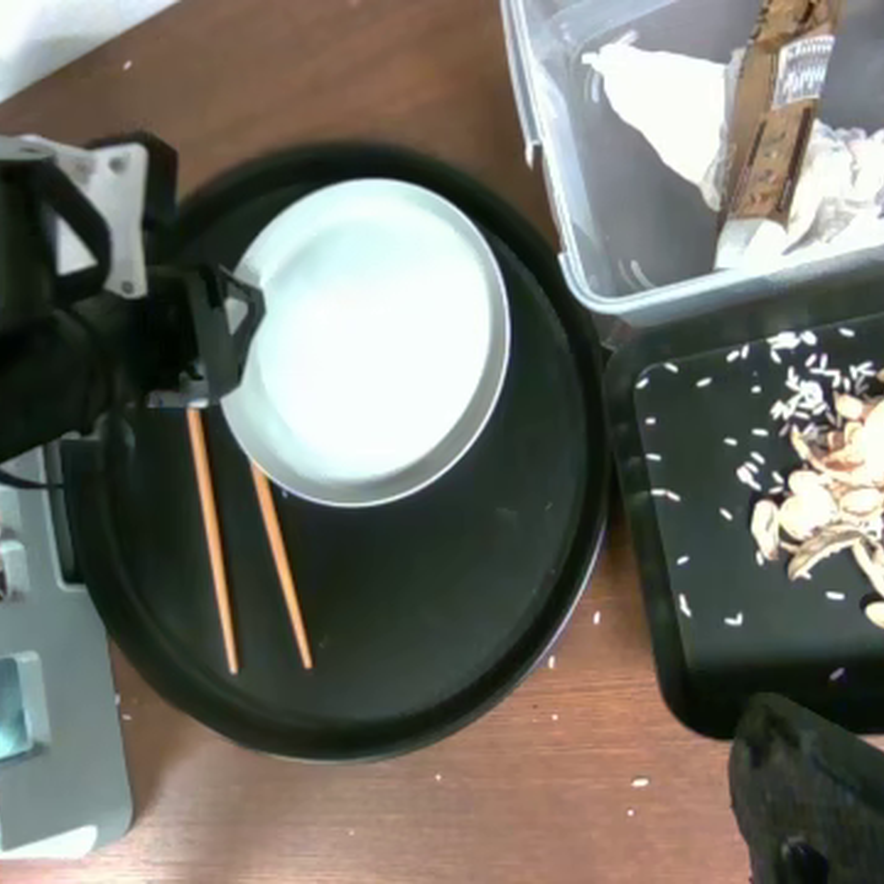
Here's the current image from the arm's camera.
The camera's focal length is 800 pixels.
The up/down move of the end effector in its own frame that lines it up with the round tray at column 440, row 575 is 18.1 centimeters down.
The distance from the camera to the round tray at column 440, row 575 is 44.3 centimeters.
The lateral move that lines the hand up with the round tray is 4.9 centimeters to the right.
